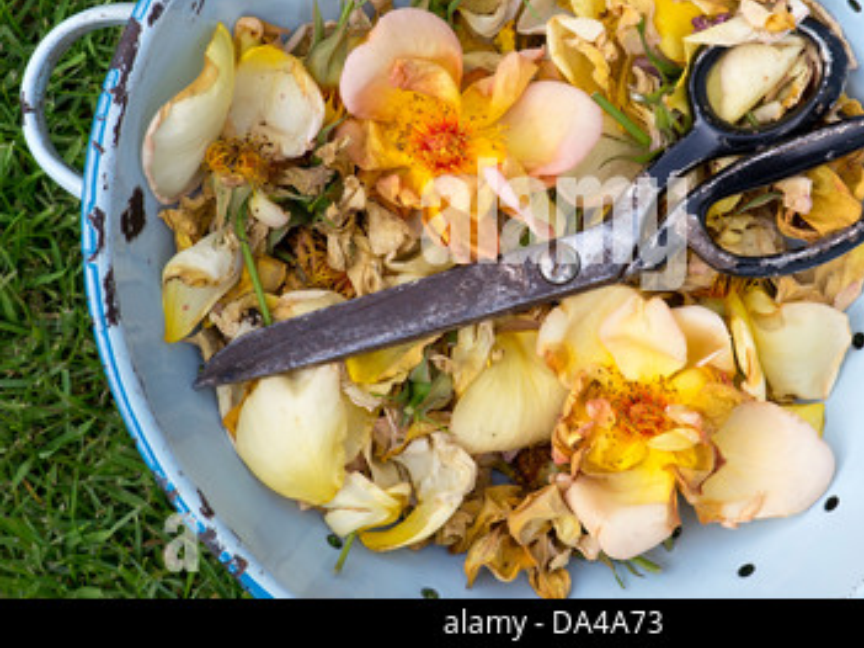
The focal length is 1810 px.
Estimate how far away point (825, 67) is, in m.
0.593
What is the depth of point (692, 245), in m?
0.581
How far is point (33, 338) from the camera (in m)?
0.683
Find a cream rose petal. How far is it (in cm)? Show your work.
Pixel: (190, 124)
Endpoints: (156, 195), (230, 33)
Apparent size = sqrt((230 - 156)^2 + (195 - 33)^2) = 178 px
Actual size: about 5.6 cm
Distance = focal length * actual size / apparent size = 1810 * 5.6 / 178 = 56.9 cm
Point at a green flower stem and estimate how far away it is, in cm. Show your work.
Pixel: (249, 262)
Endpoints: (240, 205), (267, 324)
Apparent size = sqrt((267 - 240)^2 + (324 - 205)^2) = 122 px
Actual size: about 3.9 cm
Distance = focal length * actual size / apparent size = 1810 * 3.9 / 122 = 57.9 cm
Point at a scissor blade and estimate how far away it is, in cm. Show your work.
Pixel: (392, 319)
Endpoints: (200, 373), (619, 269)
Apparent size = sqrt((619 - 200)^2 + (373 - 269)^2) = 432 px
Actual size: about 13.8 cm
Distance = focal length * actual size / apparent size = 1810 * 13.8 / 432 = 57.8 cm
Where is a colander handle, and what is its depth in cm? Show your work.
Pixel: (43, 80)
Endpoints: (38, 163), (80, 13)
Apparent size = sqrt((80 - 38)^2 + (163 - 13)^2) = 156 px
Actual size: about 5.0 cm
Distance = focal length * actual size / apparent size = 1810 * 5.0 / 156 = 58.0 cm
